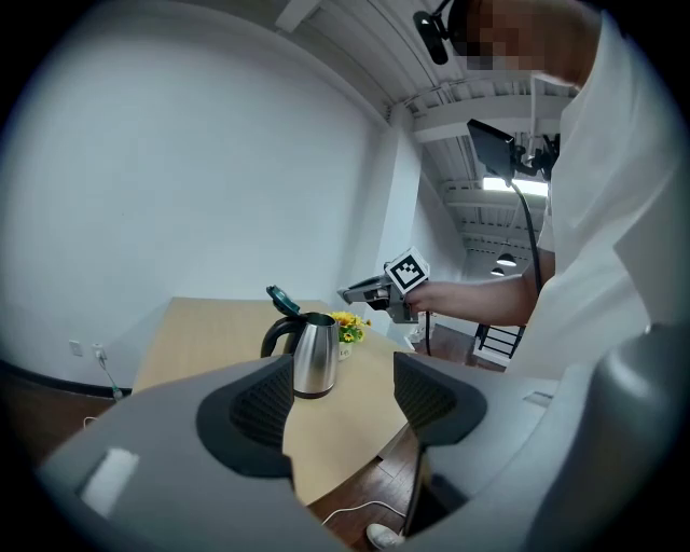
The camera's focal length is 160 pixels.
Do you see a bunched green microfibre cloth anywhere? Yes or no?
No.
Locate the teapot with one point.
(313, 356)
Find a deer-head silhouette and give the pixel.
I don't see a deer-head silhouette.
